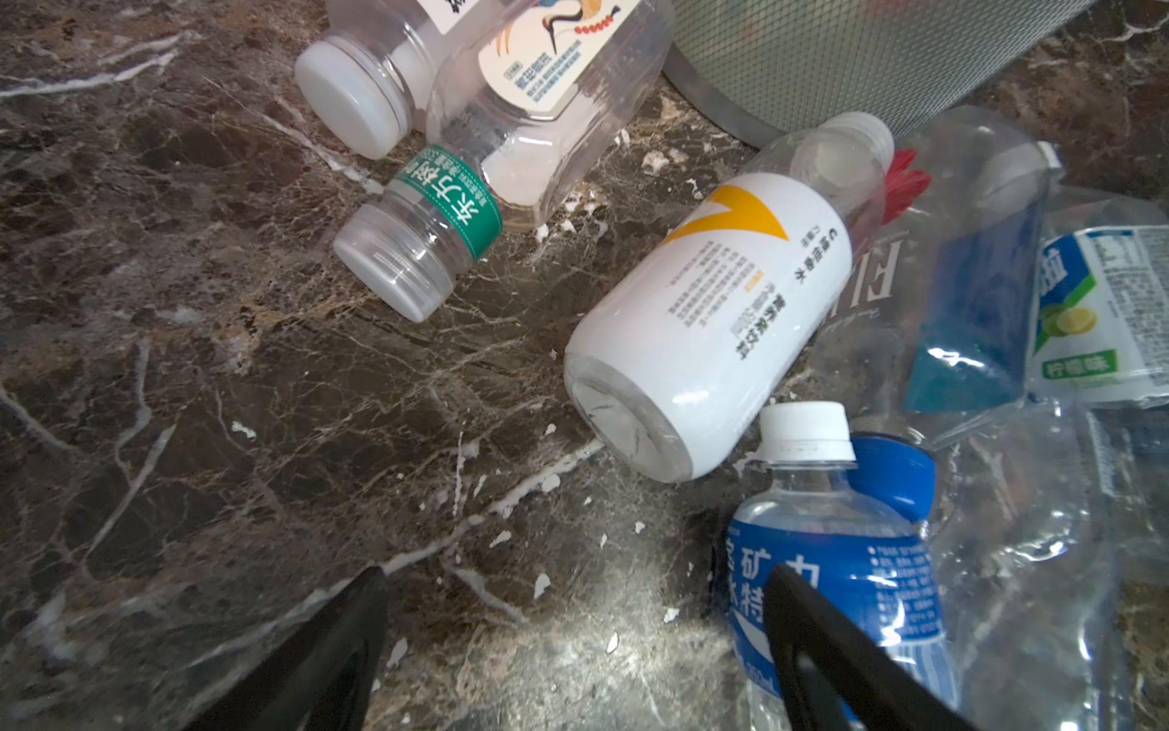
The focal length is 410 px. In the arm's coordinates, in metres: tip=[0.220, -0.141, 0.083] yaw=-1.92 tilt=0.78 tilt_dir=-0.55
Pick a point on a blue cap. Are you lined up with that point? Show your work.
Blue cap: pixel (895, 473)
Where the gripper would land if lowered vertically: (532, 547)
Gap right in the picture ≈ 0.130 m
Gap up in the picture ≈ 0.025 m
Picture right, in the arm's axes = (cos(yaw), sin(yaw)) = (cos(-1.92), sin(-1.92)) = (-0.342, -0.940)
Picture up, in the arm's axes = (-sin(yaw), cos(yaw)) = (0.940, -0.342)
Move = gap right × picture right + gap up × picture up = 0.130 × (-0.342, -0.940) + 0.025 × (0.940, -0.342) = (-0.021, -0.131) m
Goal = tip + move = (0.220, -0.141) + (-0.021, -0.131) = (0.199, -0.272) m
Distance to move = √((-0.021)² + (-0.131)²) = 0.133 m
Lined up (within 0.02 m)? 0.133 ≥ 0.02, so no
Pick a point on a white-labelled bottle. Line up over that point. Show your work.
White-labelled bottle: pixel (688, 343)
Where the gripper would land if lowered vertically: (532, 547)
Gap right in the picture ≈ 0.038 m
Gap up in the picture ≈ 0.060 m
Picture right, in the arm's axes = (cos(yaw), sin(yaw)) = (cos(-1.92), sin(-1.92)) = (-0.342, -0.940)
Picture up, in the arm's axes = (-sin(yaw), cos(yaw)) = (0.940, -0.342)
Move = gap right × picture right + gap up × picture up = 0.038 × (-0.342, -0.940) + 0.060 × (0.940, -0.342) = (0.043, -0.056) m
Goal = tip + move = (0.220, -0.141) + (0.043, -0.056) = (0.263, -0.197) m
Distance to move = √(0.043² + (-0.056)²) = 0.071 m
Lined up to begin with (within 0.02 m)? 0.071 ≥ 0.02, so no
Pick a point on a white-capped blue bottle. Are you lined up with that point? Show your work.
White-capped blue bottle: pixel (810, 524)
Where the gripper would land if lowered vertically: (532, 547)
Gap right in the picture ≈ 0.086 m
Gap up in the picture ≈ 0.010 m
Picture right, in the arm's axes = (cos(yaw), sin(yaw)) = (cos(-1.92), sin(-1.92)) = (-0.342, -0.940)
Picture up, in the arm's axes = (-sin(yaw), cos(yaw)) = (0.940, -0.342)
Move = gap right × picture right + gap up × picture up = 0.086 × (-0.342, -0.940) + 0.010 × (0.940, -0.342) = (-0.020, -0.084) m
Goal = tip + move = (0.220, -0.141) + (-0.020, -0.084) = (0.200, -0.225) m
Distance to move = √((-0.020)² + (-0.084)²) = 0.086 m
Lined up (within 0.02 m)? 0.086 ≥ 0.02, so no
